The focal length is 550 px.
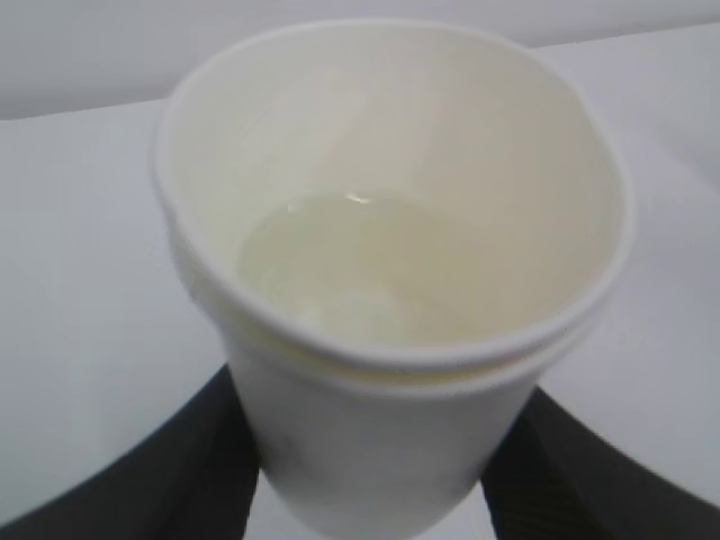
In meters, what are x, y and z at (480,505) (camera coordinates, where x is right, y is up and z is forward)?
(0.044, -0.093, 0.205)

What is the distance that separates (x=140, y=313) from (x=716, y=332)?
280 millimetres

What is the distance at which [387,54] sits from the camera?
109 millimetres

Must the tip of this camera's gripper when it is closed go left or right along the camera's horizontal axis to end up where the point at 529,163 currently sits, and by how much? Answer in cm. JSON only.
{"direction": "right", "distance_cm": 3.1}

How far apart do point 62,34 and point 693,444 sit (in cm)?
40.2

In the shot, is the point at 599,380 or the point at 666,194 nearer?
the point at 599,380

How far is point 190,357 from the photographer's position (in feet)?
0.769

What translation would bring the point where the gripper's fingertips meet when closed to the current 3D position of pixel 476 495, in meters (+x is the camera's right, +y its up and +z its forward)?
(0.041, -0.059, 0.086)

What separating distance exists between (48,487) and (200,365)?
0.218 feet

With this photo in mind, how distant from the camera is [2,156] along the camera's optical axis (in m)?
0.311

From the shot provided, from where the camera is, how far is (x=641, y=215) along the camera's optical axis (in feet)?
1.131

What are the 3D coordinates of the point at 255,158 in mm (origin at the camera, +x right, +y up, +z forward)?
(-21, 19, 111)

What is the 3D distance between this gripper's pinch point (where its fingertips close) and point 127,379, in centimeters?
14.2

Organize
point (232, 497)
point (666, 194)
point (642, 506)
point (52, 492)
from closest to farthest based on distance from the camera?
1. point (642, 506)
2. point (232, 497)
3. point (52, 492)
4. point (666, 194)

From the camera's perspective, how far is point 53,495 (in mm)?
191

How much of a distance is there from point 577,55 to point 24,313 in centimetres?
47.8

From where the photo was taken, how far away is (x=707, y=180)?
15.05 inches

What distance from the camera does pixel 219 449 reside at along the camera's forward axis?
0.089m

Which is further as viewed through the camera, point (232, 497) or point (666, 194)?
point (666, 194)

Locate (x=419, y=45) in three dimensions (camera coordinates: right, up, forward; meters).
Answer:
(0.011, 0.040, 0.107)

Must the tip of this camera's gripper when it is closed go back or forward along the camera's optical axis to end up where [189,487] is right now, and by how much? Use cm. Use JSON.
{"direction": "back", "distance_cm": 4.6}

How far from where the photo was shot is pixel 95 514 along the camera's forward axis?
6.6cm

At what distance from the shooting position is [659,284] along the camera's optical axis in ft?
0.990

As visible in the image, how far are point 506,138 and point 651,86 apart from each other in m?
0.446

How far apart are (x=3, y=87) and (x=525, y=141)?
14.10 inches

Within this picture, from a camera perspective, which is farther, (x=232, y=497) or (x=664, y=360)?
(x=664, y=360)

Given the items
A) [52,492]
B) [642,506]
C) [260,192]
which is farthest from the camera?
[52,492]
